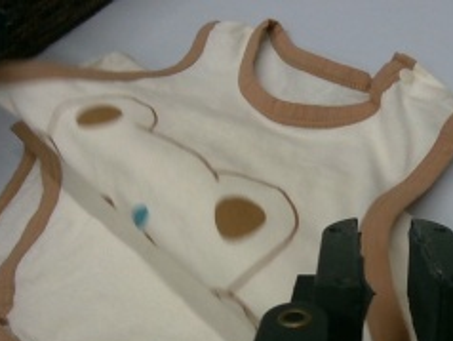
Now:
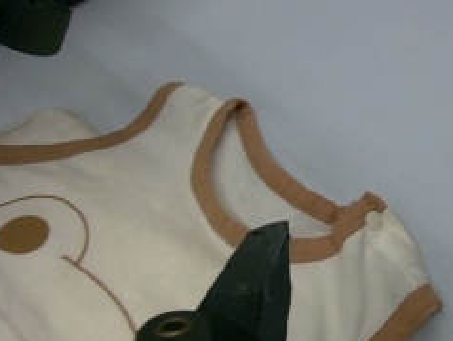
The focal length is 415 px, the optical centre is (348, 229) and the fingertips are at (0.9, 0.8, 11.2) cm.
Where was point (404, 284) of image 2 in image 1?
[443, 112]
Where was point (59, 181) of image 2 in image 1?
[128, 90]
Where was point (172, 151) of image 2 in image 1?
[220, 71]
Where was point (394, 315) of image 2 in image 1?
[440, 137]
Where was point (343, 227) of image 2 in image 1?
[379, 85]
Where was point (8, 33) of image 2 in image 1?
out of view
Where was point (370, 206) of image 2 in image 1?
[400, 64]
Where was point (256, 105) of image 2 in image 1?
[284, 23]
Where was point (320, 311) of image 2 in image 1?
[371, 153]
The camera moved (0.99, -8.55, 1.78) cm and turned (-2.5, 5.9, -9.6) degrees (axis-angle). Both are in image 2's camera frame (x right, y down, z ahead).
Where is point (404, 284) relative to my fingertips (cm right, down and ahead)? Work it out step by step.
Match in image 1: (443, 112)
Lens distortion: small
Without the rotation = (443, 112) rotated by (2.5, -5.9, 9.6) degrees = (419, 109)
Shift in y = 109 - 284 = -175 px
Pixels from centre = 109 - 229 = -120 px
Depth = (focal length * move down - pixels from centre * move ahead) / shift = (415 * (-8.55) - (-120) * 1.78) / (-175) = (-3548.25 - (-213.6)) / (-175) = -3334.65 / (-175) = 19.1 cm
Right of the camera = (x - centre x) * depth / focal length = (404 - 348) * 19.1 / 415 = 2.6 cm
Down from the camera = (y - centre y) * depth / focal length = (284 - 229) * 19.1 / 415 = 2.5 cm
Offset = (right, down, depth) - fingertips = (2.6, 2.5, 19.1) - (0.9, 0.8, 11.2) = (1.7, 1.7, 7.9) cm
Is that point where the fingertips would close? no
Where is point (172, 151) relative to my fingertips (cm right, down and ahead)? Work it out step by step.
Match in image 1: (220, 71)
Lens distortion: small
Without the rotation = (220, 71) rotated by (2.5, -5.9, 9.6) degrees = (200, 20)
Shift in y = 20 - 151 = -131 px
Pixels from centre = 20 - 229 = -209 px
Depth = (focal length * move down - pixels from centre * move ahead) / shift = (415 * (-8.55) - (-209) * 1.78) / (-131) = (-3548.25 - (-372.02)) / (-131) = -3176.23 / (-131) = 24.2 cm
Right of the camera = (x - centre x) * depth / focal length = (172 - 348) * 24.2 / 415 = -10.3 cm
Down from the camera = (y - centre y) * depth / focal length = (151 - 229) * 24.2 / 415 = -4.5 cm
Offset = (right, down, depth) - fingertips = (-10.3, -4.5, 24.2) - (0.9, 0.8, 11.2) = (-11.2, -5.3, 13.0) cm
Is that point where the fingertips would close? no
